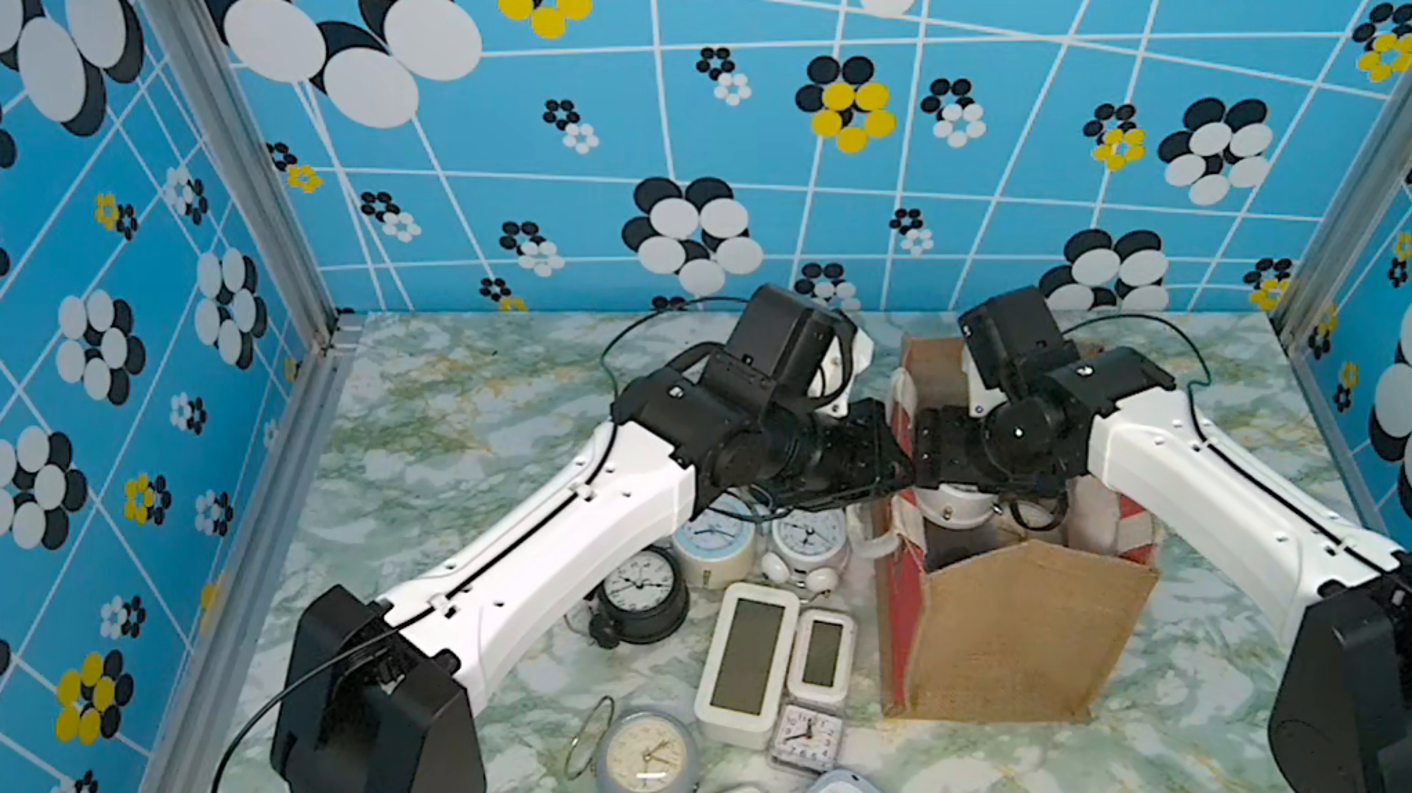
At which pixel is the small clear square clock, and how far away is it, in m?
(804, 738), 0.882 m
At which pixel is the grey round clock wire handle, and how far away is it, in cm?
(643, 760), 84.7 cm
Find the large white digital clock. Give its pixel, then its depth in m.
(742, 692), 0.891 m
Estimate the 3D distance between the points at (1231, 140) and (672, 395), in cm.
78.2
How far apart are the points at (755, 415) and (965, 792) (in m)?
0.44
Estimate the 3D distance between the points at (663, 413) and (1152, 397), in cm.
30.6
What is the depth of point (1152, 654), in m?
0.95
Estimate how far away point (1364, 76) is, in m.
1.01
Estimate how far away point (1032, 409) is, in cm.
67.1
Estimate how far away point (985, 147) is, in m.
1.08
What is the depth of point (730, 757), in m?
0.89
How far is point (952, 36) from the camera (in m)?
0.99
